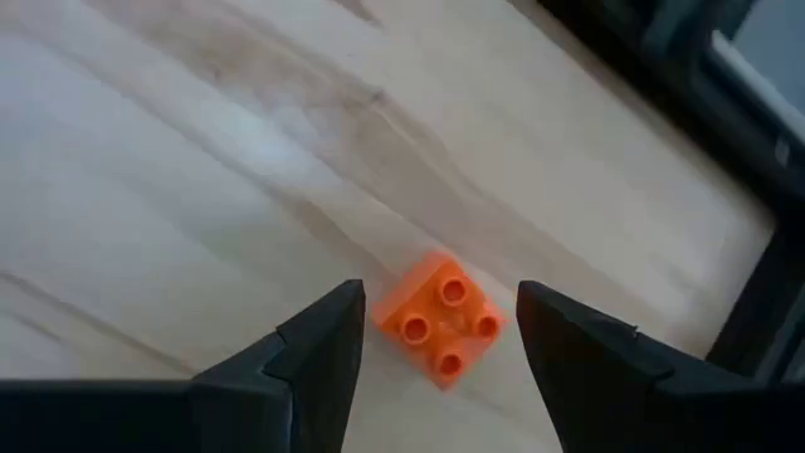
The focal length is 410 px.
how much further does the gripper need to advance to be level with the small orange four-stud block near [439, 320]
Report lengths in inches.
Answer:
roughly 0.6 inches
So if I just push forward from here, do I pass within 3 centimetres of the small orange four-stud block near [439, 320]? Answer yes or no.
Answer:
yes
